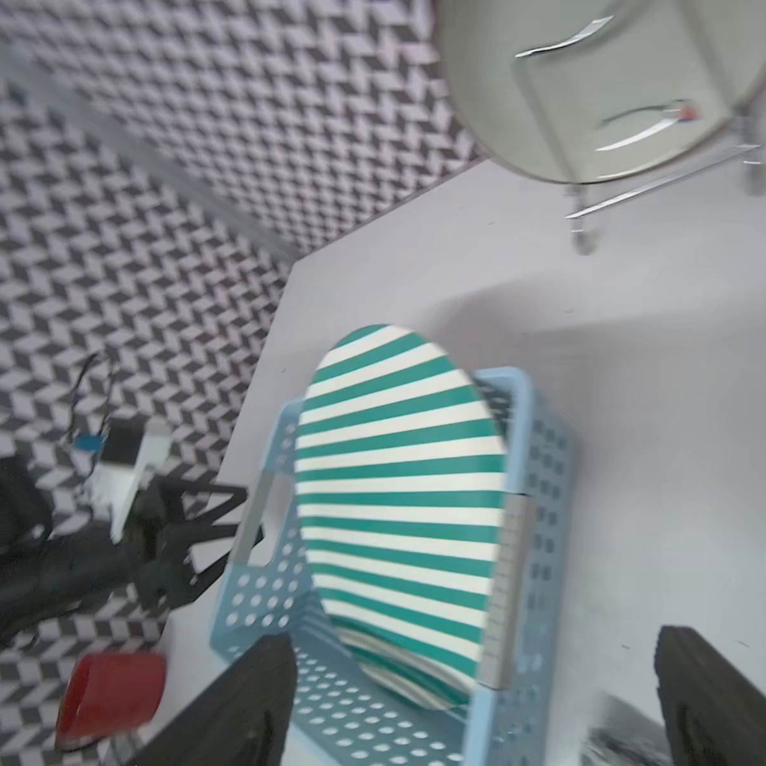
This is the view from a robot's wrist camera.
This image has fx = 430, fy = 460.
### Robot, how far forward along the gripper's pointing direction is the plate at (401, 477) from your fingertips (cm)? No need to be exact.
17

### Sideways adjustment for the plate at (401, 477) (cm)? No need to be exact.
3 left

### Which way to the basket at (533, 530) from the tool tip, left or right?
right

### find the forward offset of the basket at (533, 530) from the fingertips along the gripper's axis
I need it in cm. No need to be exact.
11

